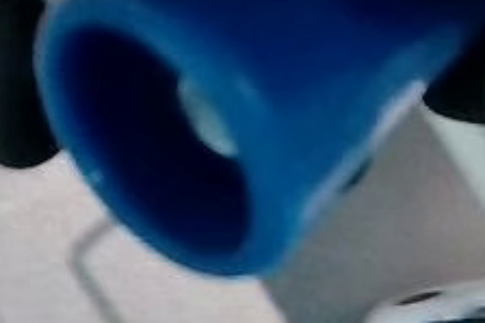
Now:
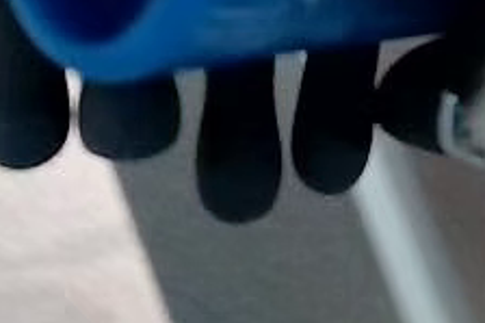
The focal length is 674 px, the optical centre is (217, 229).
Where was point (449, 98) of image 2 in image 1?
on the gripper
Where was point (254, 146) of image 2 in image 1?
moved
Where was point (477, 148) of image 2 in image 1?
on the gripper
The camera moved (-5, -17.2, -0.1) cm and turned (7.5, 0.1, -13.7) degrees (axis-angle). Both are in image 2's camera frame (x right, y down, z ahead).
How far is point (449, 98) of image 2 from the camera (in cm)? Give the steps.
In image 1: it moves with the camera, so can't triangulate
Depth ≈ 10.3 cm
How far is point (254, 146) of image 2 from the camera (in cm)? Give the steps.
In image 1: it moved, so can't triangulate
Depth ≈ 12.6 cm
